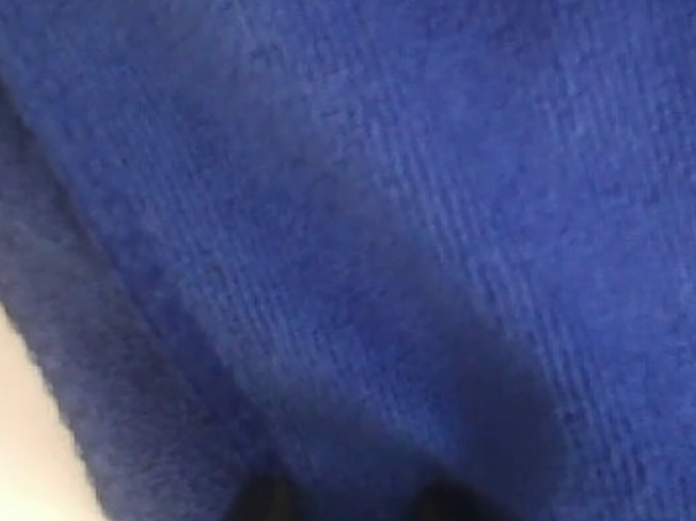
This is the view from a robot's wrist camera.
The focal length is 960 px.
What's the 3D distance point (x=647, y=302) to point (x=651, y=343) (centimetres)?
Around 0.4cm.
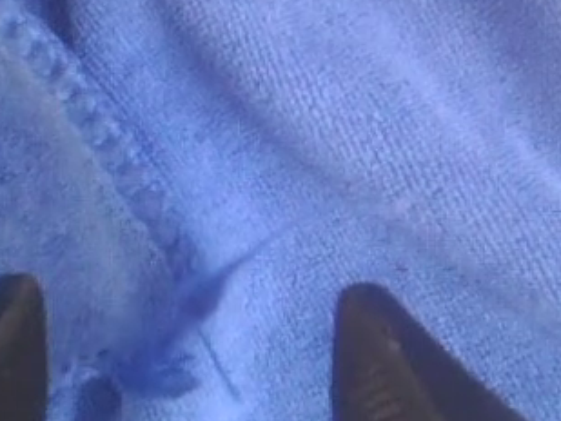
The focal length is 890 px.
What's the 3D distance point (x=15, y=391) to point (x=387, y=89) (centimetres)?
Around 7.9cm.
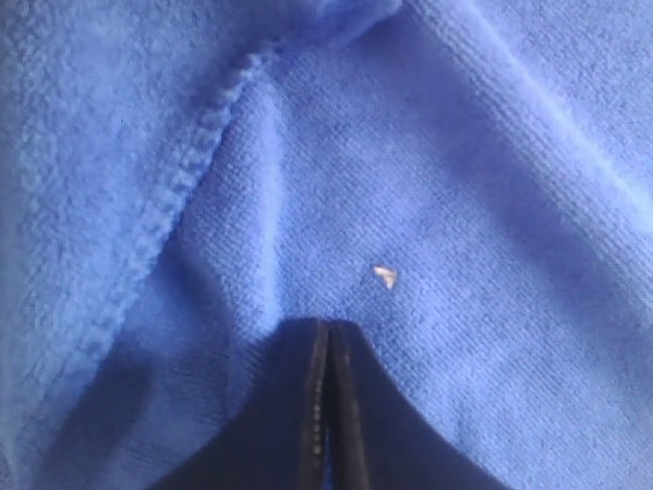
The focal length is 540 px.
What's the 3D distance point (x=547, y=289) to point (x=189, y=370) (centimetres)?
Around 8.1cm.
